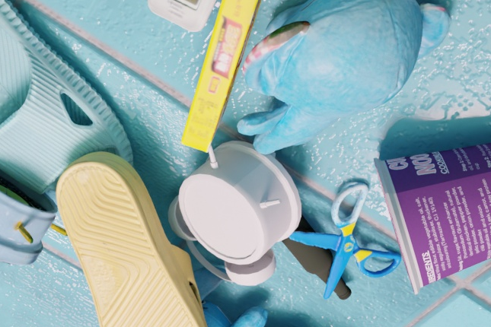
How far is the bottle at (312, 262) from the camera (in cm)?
69.4
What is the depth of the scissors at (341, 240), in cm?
67.1
